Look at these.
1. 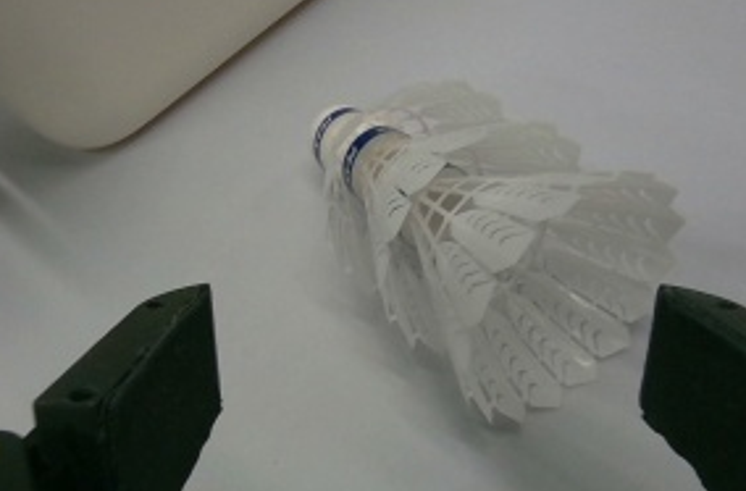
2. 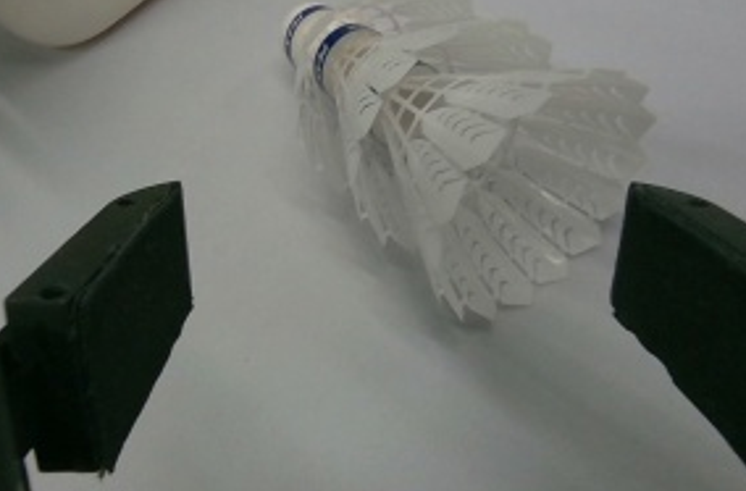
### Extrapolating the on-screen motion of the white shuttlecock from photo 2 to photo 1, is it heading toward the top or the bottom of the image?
the bottom

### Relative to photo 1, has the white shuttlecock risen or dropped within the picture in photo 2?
risen

